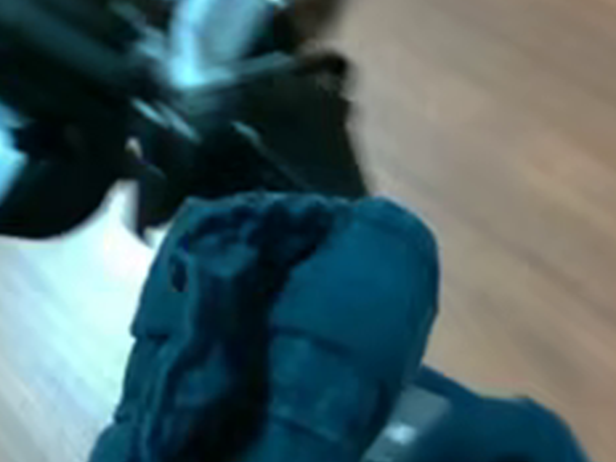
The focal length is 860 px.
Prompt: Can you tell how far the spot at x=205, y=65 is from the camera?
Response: around 32.4 centimeters

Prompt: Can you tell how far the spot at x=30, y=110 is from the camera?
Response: around 34.8 centimeters

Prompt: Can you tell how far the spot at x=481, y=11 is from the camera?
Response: around 68.9 centimeters

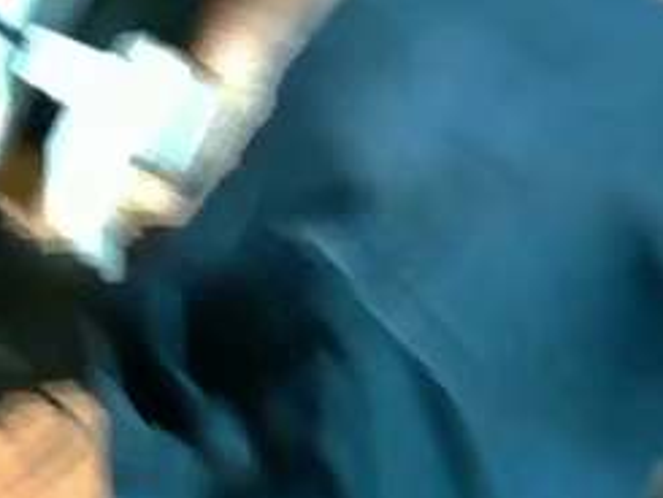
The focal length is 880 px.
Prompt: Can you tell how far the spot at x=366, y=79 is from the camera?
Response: around 36.6 centimeters

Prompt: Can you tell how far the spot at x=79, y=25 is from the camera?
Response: around 43.0 centimeters

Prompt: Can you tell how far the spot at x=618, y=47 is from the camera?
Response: around 33.5 centimeters

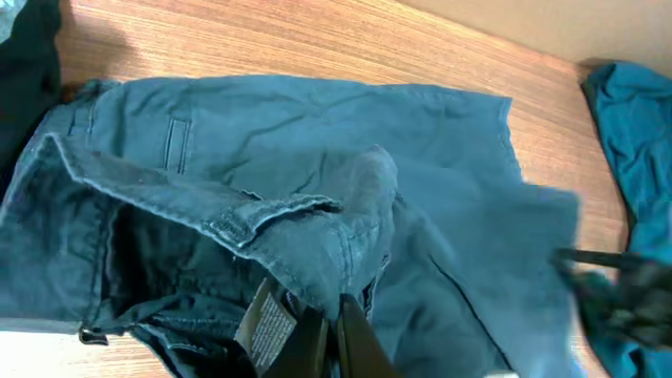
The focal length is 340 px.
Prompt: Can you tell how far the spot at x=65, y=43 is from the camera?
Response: around 28.4 centimeters

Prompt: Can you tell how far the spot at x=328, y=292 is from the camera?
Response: around 9.4 centimeters

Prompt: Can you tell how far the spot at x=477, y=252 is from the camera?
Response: around 38.9 centimeters

